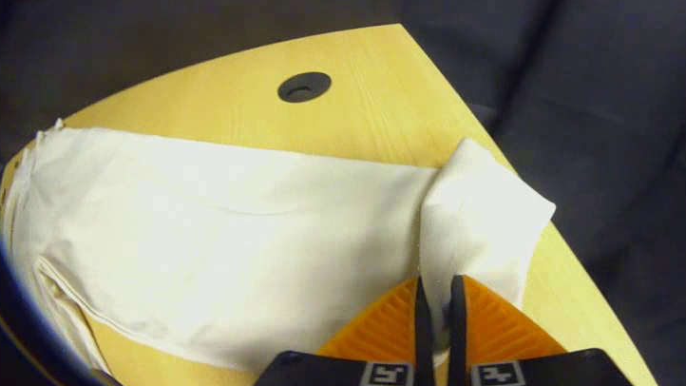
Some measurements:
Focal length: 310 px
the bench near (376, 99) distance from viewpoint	27.9 cm.
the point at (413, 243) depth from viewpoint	18.0 cm.
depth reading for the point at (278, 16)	33.9 cm.
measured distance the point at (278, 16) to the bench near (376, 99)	21.2 cm.
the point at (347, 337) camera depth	10.1 cm.
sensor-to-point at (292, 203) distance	21.2 cm.
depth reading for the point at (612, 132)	31.5 cm.
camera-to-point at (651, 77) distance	21.7 cm.
